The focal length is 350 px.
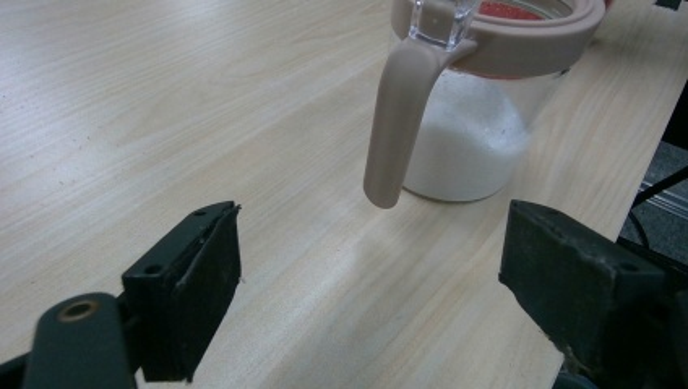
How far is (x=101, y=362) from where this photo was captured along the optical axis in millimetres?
48

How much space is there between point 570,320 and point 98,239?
0.594 ft

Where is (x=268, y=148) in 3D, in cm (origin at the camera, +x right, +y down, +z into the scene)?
(-4.3, -2.6, 20.4)

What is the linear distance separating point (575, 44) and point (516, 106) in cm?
2.9

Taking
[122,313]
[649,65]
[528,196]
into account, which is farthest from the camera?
[649,65]

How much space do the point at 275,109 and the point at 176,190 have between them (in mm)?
83

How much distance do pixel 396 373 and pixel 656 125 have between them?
0.812 ft

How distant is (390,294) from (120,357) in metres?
0.12

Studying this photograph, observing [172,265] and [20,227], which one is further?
[20,227]

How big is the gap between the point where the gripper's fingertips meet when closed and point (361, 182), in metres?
0.08

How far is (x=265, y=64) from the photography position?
0.26m

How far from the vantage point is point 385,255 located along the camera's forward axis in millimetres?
163

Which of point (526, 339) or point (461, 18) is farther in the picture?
point (526, 339)

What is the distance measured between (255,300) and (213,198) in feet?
0.20

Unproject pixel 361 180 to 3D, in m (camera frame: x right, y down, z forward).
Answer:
(0.010, -0.007, 0.192)

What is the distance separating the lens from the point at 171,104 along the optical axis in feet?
0.74

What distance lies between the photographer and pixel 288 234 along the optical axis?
16.7 centimetres

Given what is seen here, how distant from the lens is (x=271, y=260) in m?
0.16

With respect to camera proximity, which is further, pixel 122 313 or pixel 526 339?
pixel 526 339

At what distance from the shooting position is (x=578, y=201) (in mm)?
187

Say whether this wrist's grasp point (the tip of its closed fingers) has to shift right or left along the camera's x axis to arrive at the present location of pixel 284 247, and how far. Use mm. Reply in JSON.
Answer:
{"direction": "left", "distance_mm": 37}

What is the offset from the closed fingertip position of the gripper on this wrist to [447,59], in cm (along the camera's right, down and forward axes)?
(2.3, -5.0, 0.1)

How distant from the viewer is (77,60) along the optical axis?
25.4 cm

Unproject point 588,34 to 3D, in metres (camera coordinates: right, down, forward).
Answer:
(0.086, -0.056, 0.122)

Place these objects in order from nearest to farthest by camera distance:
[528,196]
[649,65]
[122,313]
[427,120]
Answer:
[122,313] < [427,120] < [528,196] < [649,65]

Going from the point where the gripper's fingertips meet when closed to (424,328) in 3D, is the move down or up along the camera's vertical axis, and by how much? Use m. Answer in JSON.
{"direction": "down", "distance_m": 0.048}

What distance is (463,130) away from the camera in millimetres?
153
